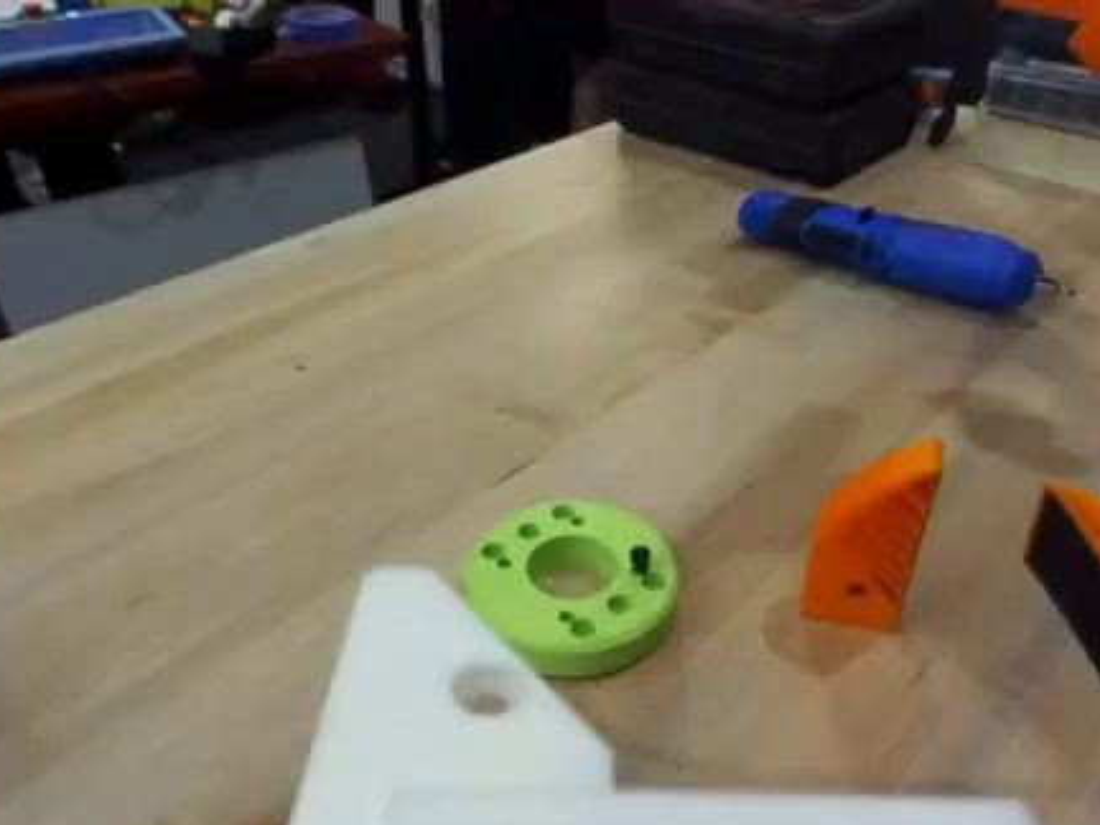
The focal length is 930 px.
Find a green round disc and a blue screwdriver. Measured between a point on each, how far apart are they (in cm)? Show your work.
Green round disc: at (574, 594), depth: about 39.5 cm
Blue screwdriver: at (963, 266), depth: about 58.8 cm
Difference in the image plane: about 30.1 cm
Depth difference = 58.8 - 39.5 = 19.3 cm
Total distance = sqrt(difference in the image plane^2 + depth difference^2) = sqrt(30.1^2 + 19.3^2) = 35.8 cm
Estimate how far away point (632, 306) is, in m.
0.60
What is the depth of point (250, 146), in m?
1.54
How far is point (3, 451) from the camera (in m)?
0.47
